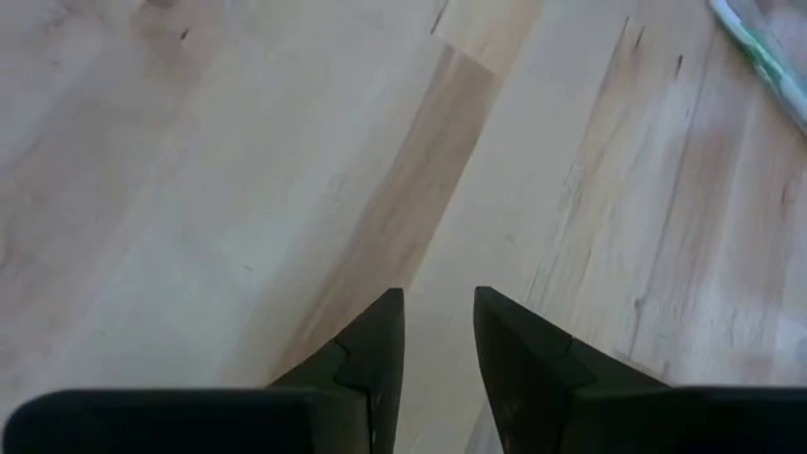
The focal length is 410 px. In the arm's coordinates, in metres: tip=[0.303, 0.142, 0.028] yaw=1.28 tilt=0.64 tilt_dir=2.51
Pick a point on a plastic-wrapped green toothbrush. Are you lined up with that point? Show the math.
Plastic-wrapped green toothbrush: at (772, 64)
Going straight down, the gripper lands at: (407, 310)
Offset right in the picture ≈ 0.206 m
Offset up in the picture ≈ 0.135 m
Picture right, in the arm's axes = (cos(yaw), sin(yaw)) = (cos(1.28), sin(1.28)) = (0.287, 0.958)
Picture up, in the arm's axes = (-sin(yaw), cos(yaw)) = (-0.958, 0.287)
Move = offset right × picture right + offset up × picture up = 0.206 × (0.287, 0.958) + 0.135 × (-0.958, 0.287) = (-0.070, 0.236) m
Target = tip + move = (0.303, 0.142) + (-0.070, 0.236) = (0.233, 0.378) m
Distance to move = √((-0.070)² + 0.236²) = 0.246 m
Lined up (within 0.02 m)? 0.246 ≥ 0.02, so no
